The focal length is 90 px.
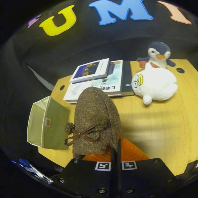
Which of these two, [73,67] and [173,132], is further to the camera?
[73,67]

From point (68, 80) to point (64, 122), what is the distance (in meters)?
0.475

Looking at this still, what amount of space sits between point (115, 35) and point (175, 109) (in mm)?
623

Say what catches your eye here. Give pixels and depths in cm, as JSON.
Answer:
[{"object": "white plush toy", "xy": [156, 83], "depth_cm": 27.5}, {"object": "pale green fabric storage box", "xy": [54, 128], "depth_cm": 37.5}, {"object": "brown fuzzy shoe", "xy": [96, 121], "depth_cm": 11.3}, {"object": "penguin plush", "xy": [159, 55], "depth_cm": 26.0}, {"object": "wooden table", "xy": [180, 132], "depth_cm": 21.8}]

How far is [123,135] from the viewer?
1.062 ft

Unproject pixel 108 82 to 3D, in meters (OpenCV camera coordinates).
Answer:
(0.041, -0.094, 0.427)

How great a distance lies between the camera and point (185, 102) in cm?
26.6

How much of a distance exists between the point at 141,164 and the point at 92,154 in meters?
0.059

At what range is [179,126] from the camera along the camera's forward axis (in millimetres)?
231

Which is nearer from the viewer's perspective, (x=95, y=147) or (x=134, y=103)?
(x=95, y=147)

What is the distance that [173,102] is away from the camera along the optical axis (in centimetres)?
29.5

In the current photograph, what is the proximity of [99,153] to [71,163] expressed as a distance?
3.9 cm

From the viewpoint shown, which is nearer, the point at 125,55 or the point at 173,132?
the point at 173,132

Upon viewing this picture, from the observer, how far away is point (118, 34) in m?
0.450

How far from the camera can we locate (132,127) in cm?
32.8

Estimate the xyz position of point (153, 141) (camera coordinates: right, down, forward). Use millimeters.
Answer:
(195, 184, 254)

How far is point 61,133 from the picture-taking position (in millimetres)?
402

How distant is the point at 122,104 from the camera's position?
0.410 m
